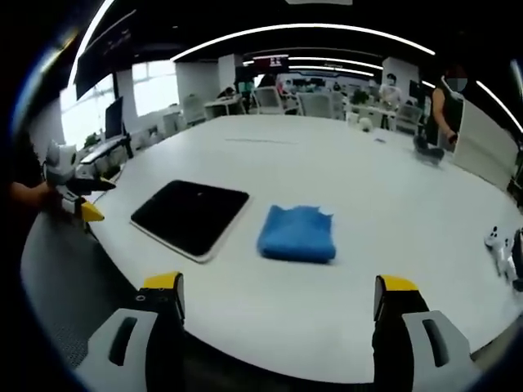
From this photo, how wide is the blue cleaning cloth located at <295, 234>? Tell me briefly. The blue cleaning cloth located at <295, 234>: about 0.10 metres.
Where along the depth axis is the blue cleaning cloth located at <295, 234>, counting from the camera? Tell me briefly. Somewhere near 0.22 metres.
